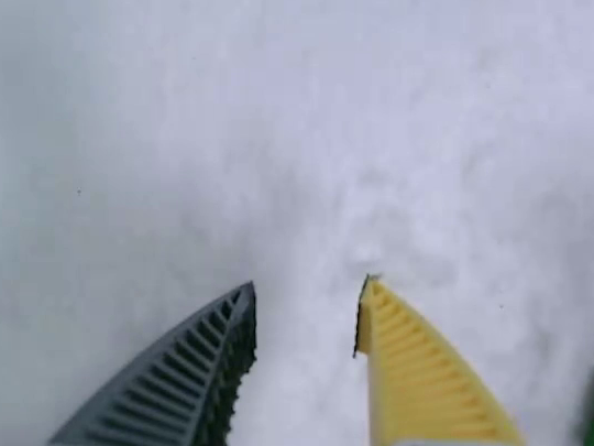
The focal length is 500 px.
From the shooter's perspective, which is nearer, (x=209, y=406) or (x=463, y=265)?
(x=209, y=406)

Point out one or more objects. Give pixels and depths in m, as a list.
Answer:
- table (262, 109): 0.168 m

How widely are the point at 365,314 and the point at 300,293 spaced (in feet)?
0.146

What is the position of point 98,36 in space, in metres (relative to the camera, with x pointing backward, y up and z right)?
(-0.173, 0.066, -0.071)

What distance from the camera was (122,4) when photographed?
174 mm

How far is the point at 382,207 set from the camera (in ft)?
0.545

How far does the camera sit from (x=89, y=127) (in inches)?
6.67

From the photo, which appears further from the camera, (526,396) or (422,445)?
(526,396)

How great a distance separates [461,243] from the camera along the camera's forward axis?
0.166 meters

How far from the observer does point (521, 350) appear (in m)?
0.163

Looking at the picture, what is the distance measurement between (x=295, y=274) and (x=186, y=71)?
0.260 feet

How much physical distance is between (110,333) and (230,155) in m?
0.071

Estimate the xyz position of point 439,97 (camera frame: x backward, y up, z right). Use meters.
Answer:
(-0.169, 0.042, 0.048)

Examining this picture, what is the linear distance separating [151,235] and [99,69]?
0.202 ft

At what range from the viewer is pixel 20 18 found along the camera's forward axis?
0.174 meters

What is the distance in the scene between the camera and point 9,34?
173 millimetres

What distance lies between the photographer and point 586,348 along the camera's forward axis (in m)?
0.163
